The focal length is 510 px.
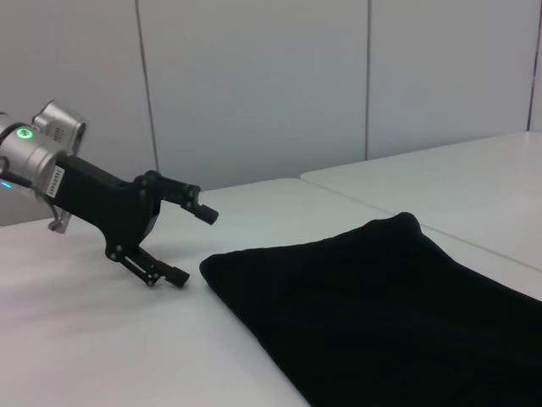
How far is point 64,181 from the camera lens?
0.451 meters

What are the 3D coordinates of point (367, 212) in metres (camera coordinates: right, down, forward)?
(0.120, 0.009, 0.672)

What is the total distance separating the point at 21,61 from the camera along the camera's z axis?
0.755 metres

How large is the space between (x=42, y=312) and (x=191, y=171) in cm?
46.0

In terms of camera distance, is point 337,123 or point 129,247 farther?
point 337,123

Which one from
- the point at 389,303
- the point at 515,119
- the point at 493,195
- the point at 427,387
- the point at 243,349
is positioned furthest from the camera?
the point at 515,119

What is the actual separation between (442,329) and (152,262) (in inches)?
10.19

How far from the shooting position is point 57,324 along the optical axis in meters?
0.438

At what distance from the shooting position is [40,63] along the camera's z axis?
0.766 metres

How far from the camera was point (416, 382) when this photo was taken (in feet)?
1.094

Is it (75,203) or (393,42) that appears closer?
(75,203)

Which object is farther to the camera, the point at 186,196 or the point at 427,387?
the point at 186,196

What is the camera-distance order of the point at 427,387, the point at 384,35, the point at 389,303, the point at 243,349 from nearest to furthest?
1. the point at 427,387
2. the point at 243,349
3. the point at 389,303
4. the point at 384,35

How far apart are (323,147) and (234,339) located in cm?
61.2

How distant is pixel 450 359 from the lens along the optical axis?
354 mm

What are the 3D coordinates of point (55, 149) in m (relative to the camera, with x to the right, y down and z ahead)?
(-0.195, -0.049, 0.458)

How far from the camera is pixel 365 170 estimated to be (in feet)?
2.910

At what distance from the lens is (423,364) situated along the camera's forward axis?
350mm

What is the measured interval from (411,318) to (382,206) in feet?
0.987

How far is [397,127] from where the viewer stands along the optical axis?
100.3cm

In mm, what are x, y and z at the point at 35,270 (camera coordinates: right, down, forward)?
(-253, 69, 544)

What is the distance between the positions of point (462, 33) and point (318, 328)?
0.794m

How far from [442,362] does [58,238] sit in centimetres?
47.9
